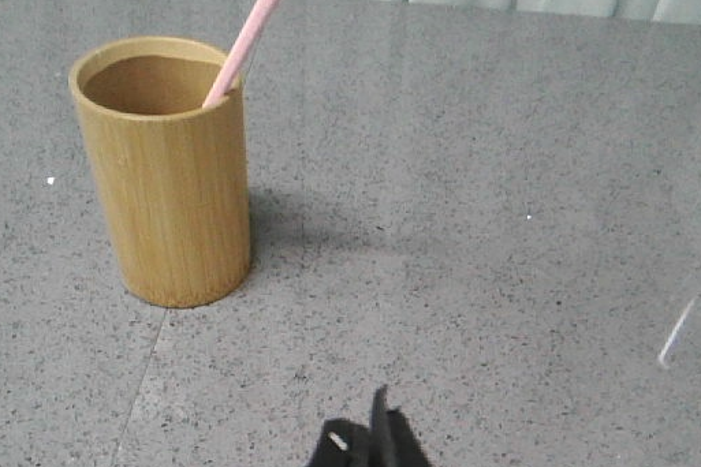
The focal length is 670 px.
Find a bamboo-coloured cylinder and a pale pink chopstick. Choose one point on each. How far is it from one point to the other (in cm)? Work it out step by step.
Bamboo-coloured cylinder: at (168, 157), depth: about 32.1 cm
Pale pink chopstick: at (235, 62), depth: about 31.2 cm
Difference in the image plane: about 5.4 cm
Depth difference = 32.1 - 31.2 = 0.9 cm
Total distance = sqrt(difference in the image plane^2 + depth difference^2) = sqrt(5.4^2 + 0.9^2) = 5.5 cm
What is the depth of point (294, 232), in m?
0.453
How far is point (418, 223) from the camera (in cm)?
46.6
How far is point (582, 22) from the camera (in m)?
0.696
